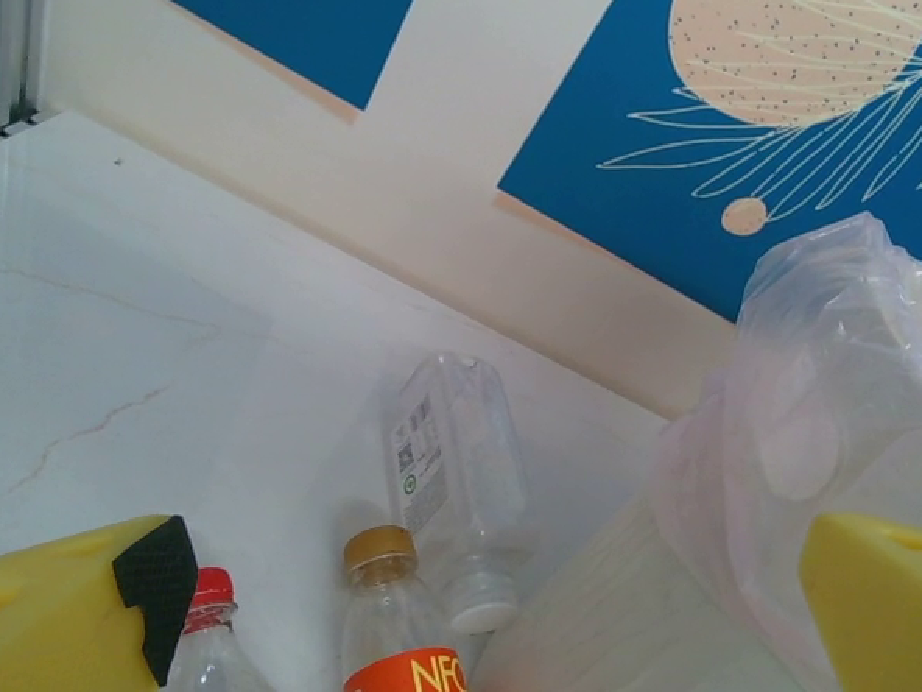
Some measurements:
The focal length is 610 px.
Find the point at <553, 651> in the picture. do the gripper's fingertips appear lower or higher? Higher
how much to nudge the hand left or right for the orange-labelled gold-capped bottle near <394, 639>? Left by 4.7 cm
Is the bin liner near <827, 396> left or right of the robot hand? Right
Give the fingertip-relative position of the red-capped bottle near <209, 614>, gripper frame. Left by 12.4 cm, down by 16.1 cm, forward by 11.4 cm
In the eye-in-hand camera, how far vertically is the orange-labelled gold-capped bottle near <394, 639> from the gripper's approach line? Down by 19.8 cm
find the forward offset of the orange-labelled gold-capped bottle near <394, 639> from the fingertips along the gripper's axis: 12.9 cm
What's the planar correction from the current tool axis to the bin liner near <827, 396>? Right by 9.8 cm, down by 2.6 cm
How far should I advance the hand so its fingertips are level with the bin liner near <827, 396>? 8.2 cm
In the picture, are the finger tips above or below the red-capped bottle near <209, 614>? Above
